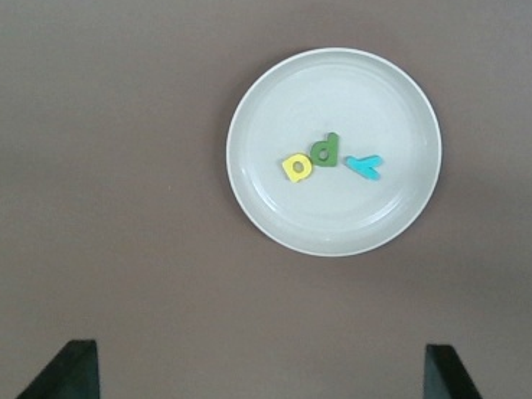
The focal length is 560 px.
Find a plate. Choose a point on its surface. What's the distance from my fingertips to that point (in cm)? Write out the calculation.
Where the fingertips would meet: pixel (266, 356), depth ≈ 16.4 cm
Plate: pixel (346, 92), depth ≈ 52.1 cm
Ahead = object depth − fingertip depth = 52.1 − 16.4 = 35.7 cm
Right of the fingertips ≈ 5.1 cm
Down from the fingertips ≈ -11.6 cm
Total distance = √(ahead² + right² + down²) = √(35.7² + 5.1² + (-11.6)²) = 37.9 cm
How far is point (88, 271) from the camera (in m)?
0.57
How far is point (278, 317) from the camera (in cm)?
58.1
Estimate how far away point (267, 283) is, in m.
0.57
